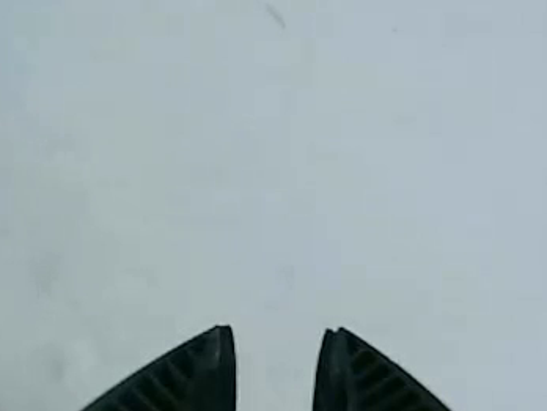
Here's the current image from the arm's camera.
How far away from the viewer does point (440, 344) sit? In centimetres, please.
27.4 cm.
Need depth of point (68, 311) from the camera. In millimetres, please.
Maybe 268 mm.
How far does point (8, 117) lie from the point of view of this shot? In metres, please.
About 0.300 m from the camera.
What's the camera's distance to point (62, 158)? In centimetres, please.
Close to 29.4 cm.
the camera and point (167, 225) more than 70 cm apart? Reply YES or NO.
NO.
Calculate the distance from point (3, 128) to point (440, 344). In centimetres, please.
Best guess: 19.8 cm.
